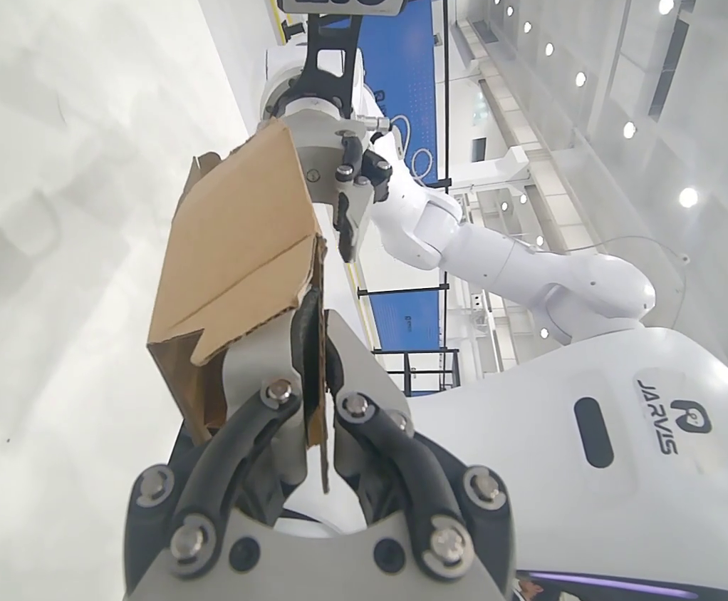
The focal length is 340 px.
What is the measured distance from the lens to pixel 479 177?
18.844 feet

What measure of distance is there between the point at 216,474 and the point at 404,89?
3.243 metres

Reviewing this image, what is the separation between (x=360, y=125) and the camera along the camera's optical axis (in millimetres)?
223

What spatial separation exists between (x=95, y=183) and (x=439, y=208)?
1.462 ft

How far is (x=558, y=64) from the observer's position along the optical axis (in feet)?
17.436

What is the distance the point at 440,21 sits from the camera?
2513 mm

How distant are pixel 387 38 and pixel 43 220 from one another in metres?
3.007

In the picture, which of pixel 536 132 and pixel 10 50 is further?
pixel 536 132

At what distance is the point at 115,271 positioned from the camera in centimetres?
30.1

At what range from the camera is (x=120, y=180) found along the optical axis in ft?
1.026

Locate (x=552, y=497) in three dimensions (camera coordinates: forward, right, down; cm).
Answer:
(33.4, 18.2, 18.9)

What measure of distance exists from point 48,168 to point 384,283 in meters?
4.289

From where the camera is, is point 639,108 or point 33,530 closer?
point 33,530

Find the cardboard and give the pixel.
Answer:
(234, 246)

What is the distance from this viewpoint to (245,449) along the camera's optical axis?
0.072 m

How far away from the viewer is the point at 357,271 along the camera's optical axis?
4.349 meters

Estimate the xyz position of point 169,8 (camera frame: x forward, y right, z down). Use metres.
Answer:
(0.395, -0.243, -0.372)

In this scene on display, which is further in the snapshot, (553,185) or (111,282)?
(553,185)
